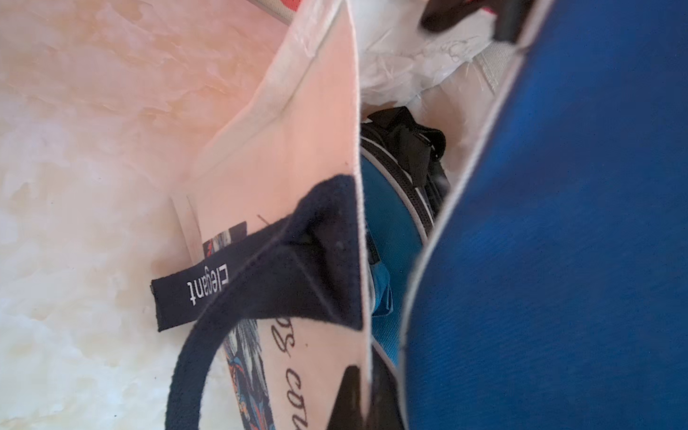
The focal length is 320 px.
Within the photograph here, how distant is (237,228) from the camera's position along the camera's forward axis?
0.177 m

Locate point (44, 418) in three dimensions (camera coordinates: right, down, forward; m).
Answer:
(-0.197, 0.126, 0.225)

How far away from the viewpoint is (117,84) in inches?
11.25

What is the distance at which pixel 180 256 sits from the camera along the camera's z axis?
28.7 centimetres

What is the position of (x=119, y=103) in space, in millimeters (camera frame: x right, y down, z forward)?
(-197, -93, 283)

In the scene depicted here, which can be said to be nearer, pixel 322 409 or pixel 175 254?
pixel 322 409

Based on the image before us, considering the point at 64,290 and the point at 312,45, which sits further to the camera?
the point at 64,290

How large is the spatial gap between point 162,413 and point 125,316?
0.249ft

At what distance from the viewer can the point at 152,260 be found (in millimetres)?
275

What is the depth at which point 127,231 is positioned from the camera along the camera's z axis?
26.9cm

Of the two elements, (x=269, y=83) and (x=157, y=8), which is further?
(x=157, y=8)

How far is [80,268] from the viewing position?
0.250 metres

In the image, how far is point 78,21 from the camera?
0.279 meters

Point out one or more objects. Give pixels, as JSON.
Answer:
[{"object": "navy handle", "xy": [185, 387]}, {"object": "blue paddle case", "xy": [623, 240]}, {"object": "teal-blue case", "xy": [385, 215]}, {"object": "bag wall", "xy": [294, 167]}]

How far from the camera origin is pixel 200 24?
0.339 m

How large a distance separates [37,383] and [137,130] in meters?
0.187

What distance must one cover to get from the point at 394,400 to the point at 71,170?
0.973ft

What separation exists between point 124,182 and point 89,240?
50mm
